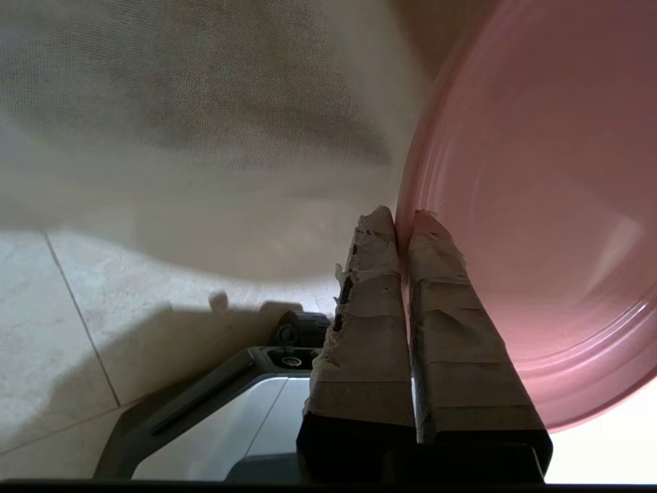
[INFO] the plate at (595,206) camera distance: 179mm
[INFO] point (102,159) depth (from camera): 174mm
[INFO] distance point (311,46) to point (356,127): 39mm
[INFO] far object point (281,409) vs point (311,46): point (281,409)
[INFO] measured depth of point (38,114): 159mm
[INFO] lens-to-point (561,67) distance: 145mm
[INFO] camera range to point (293,389): 473mm
